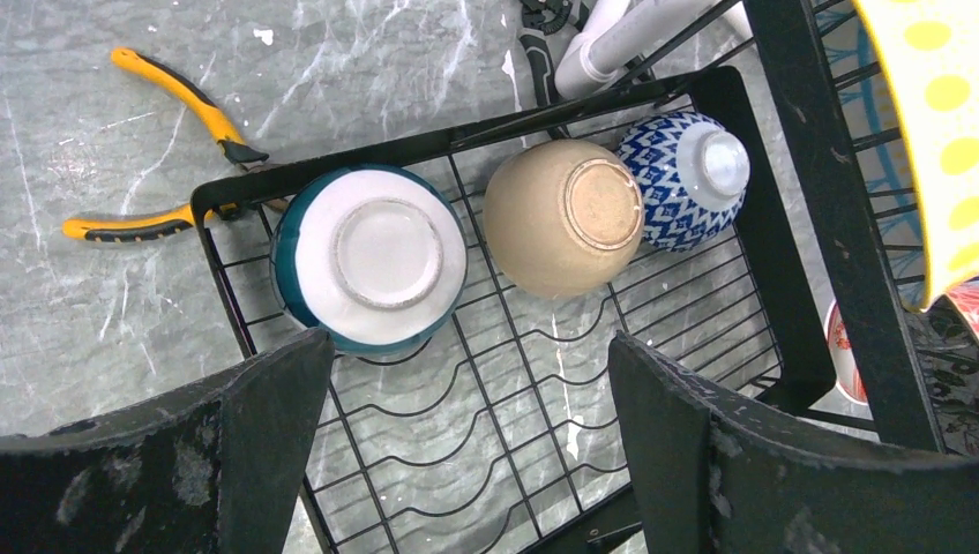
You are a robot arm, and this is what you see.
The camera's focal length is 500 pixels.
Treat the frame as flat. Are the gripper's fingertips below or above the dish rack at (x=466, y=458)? Above.
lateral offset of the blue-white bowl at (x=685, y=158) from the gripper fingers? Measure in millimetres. Right 148mm.
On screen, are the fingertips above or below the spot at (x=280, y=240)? Below.
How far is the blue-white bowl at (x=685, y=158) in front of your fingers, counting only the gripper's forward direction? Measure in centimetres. 21.8cm.
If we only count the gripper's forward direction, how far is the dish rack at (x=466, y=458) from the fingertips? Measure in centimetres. 4.4cm.
